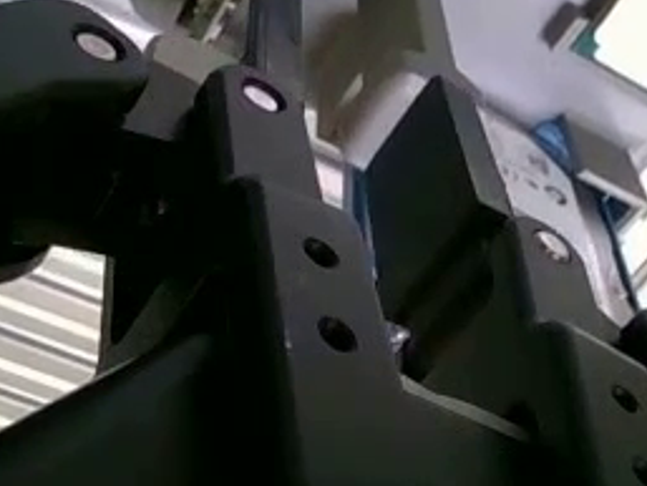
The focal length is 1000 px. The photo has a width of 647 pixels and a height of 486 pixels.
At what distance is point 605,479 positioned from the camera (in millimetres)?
83

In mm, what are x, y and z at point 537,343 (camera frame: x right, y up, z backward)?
(21, -10, -100)

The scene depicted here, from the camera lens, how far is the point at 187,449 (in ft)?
0.244

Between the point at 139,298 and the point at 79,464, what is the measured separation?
3.7 centimetres

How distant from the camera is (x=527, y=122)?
39.3cm

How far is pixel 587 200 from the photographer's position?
373 mm

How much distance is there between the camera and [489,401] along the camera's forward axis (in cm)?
10.6

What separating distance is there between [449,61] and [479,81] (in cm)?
13.8

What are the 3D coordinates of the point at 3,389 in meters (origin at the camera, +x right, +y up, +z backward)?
(-0.157, -0.071, -0.499)

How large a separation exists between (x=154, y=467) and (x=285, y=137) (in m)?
0.045

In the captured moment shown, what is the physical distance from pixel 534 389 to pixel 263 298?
0.103 feet

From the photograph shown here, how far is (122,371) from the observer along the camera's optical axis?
79 millimetres

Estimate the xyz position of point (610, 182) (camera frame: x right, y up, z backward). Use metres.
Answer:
(0.106, 0.023, -0.368)

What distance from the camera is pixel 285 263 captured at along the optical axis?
0.084 metres

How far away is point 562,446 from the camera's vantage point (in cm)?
8.8

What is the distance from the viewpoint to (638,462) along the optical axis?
88mm

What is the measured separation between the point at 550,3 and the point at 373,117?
0.510 feet

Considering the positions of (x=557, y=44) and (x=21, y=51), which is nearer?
(x=21, y=51)

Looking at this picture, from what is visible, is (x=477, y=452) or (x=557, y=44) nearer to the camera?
(x=477, y=452)

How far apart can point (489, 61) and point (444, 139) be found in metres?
0.253
